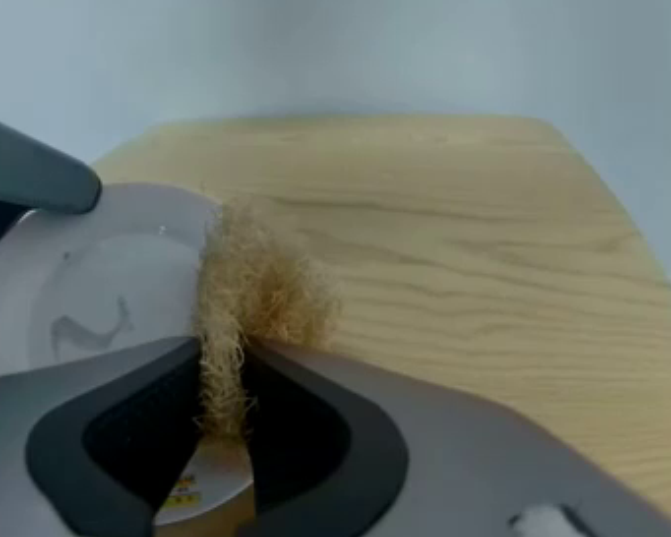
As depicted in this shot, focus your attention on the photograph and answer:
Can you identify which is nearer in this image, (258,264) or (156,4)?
(258,264)

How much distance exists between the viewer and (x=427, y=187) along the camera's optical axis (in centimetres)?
23.2

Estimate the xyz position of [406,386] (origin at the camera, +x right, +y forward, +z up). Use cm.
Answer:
(2.0, 8.6, -3.2)

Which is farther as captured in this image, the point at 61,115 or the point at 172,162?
the point at 61,115

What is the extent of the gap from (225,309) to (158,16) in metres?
0.447

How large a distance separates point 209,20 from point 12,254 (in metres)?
0.378

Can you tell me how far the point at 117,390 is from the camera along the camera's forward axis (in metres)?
0.060

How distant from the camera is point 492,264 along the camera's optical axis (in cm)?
17.7

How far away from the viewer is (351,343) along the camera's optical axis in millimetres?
149

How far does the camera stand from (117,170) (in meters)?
0.288

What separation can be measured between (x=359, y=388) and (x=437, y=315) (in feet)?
0.284

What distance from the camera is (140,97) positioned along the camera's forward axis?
0.364 m

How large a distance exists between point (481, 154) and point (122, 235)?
0.293 meters

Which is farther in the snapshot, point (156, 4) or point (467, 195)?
point (156, 4)

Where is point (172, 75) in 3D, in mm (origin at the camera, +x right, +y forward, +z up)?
(-231, 336, 289)

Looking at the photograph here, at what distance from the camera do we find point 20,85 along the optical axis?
13.68 inches

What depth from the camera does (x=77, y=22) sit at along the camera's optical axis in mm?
259

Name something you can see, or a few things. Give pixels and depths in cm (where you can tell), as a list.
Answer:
- scrubber (254, 280): 11.2 cm
- plate (83, 296)
